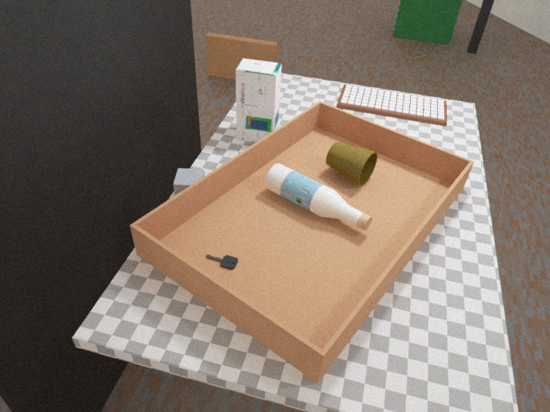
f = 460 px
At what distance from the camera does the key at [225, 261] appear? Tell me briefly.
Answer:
835 mm or so.
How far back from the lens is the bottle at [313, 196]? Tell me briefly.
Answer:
Roughly 913 mm from the viewpoint.
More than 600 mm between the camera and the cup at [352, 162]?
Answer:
Yes.
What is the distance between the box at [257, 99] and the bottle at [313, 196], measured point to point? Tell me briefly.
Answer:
About 299 mm, straight-line.
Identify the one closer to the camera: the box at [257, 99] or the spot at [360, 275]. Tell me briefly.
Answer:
The spot at [360, 275], it seems.
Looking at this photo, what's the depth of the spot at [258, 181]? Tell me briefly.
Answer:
1022 mm from the camera.
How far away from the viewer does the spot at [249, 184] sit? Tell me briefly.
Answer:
That's 1014 mm.
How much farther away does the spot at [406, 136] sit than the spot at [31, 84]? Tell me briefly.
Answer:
Just about 236 mm.
